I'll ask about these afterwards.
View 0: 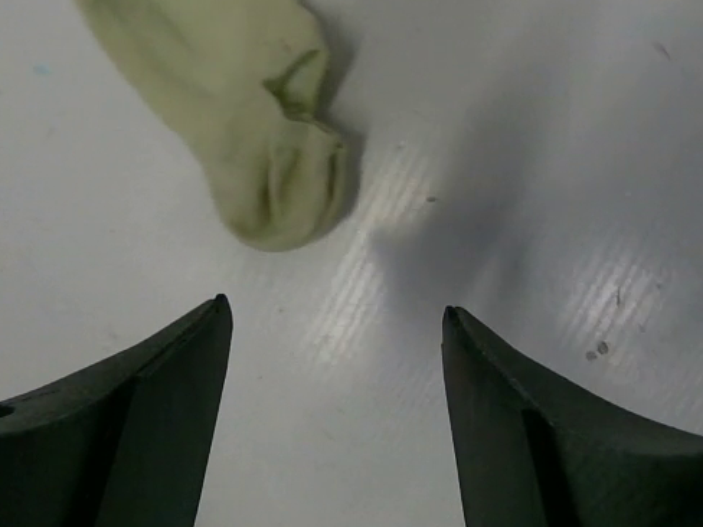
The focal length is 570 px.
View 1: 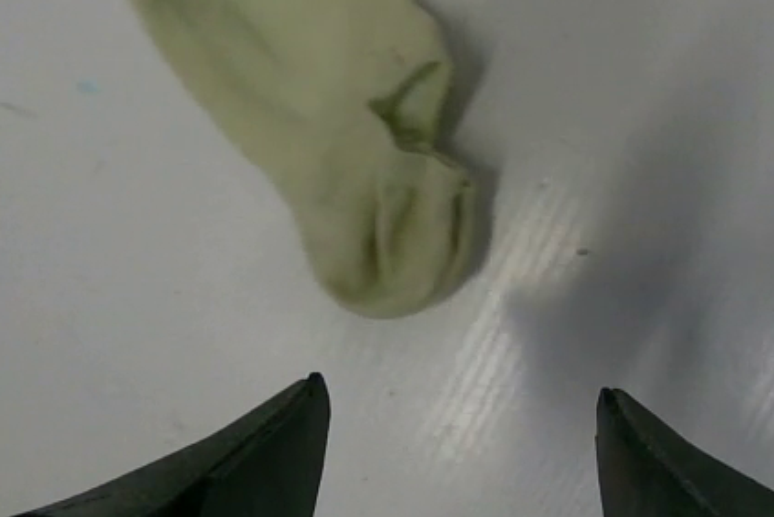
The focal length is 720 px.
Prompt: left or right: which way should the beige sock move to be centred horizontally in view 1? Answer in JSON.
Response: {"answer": "right"}

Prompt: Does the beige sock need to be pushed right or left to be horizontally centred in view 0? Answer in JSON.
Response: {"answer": "right"}

